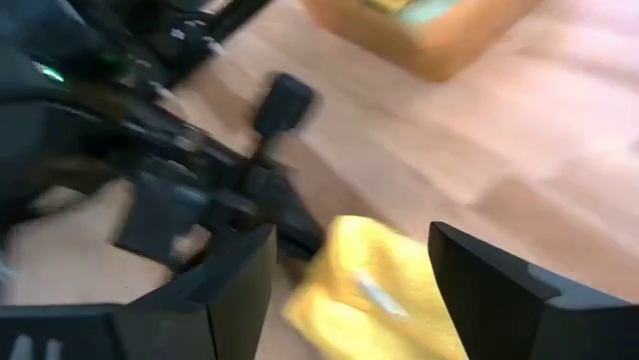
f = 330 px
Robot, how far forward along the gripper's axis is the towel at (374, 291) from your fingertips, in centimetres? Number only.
4.8
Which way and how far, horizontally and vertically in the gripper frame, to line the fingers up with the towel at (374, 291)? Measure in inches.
0.6 to the right, 2.4 down
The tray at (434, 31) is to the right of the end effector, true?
yes
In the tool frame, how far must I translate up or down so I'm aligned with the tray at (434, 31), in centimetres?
7.7 up
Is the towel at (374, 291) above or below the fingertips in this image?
below
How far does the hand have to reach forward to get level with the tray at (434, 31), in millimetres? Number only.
179
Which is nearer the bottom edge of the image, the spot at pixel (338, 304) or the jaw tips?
the spot at pixel (338, 304)
